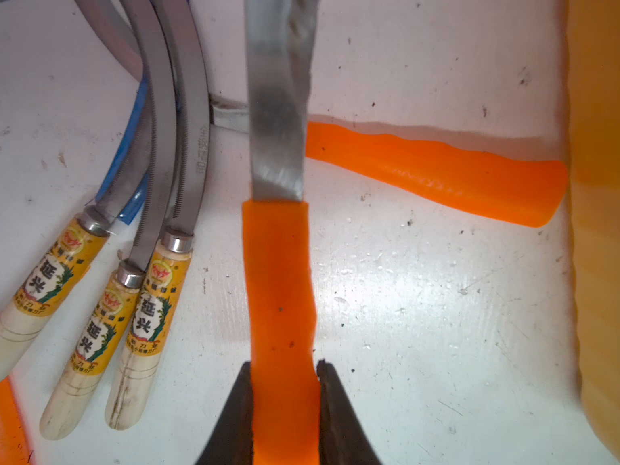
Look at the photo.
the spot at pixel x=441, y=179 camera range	15 centimeters
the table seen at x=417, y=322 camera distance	18 centimeters
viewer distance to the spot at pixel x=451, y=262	17 centimeters
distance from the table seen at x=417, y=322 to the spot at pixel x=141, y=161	19 centimeters
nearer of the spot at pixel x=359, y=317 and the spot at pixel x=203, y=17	the spot at pixel x=203, y=17
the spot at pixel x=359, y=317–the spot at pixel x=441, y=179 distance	9 centimeters
